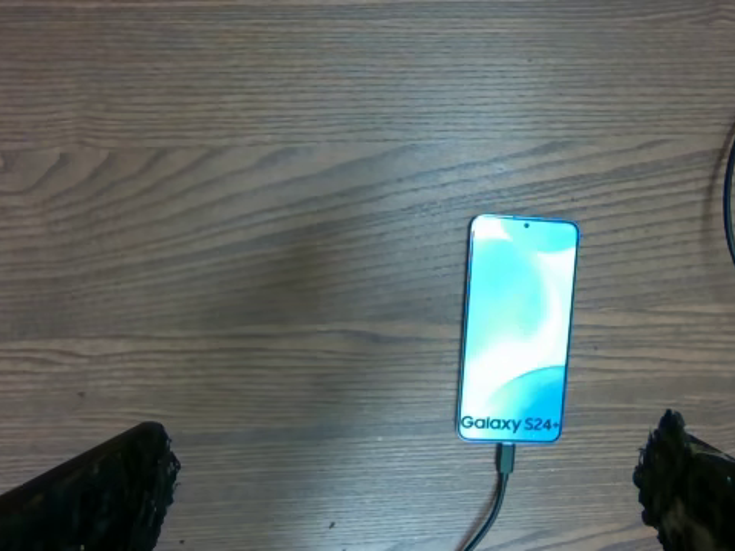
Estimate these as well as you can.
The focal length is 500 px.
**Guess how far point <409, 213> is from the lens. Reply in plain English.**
It's roughly 0.338 m from the lens.

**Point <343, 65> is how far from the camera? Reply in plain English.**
Estimated at 0.331 m.

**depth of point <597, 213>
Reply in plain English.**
0.336 m.

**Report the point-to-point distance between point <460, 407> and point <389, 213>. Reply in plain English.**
About 0.143 m apart.

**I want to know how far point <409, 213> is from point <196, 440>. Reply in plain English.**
Approximately 0.214 m.

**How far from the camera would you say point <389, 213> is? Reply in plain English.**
Close to 0.339 m.

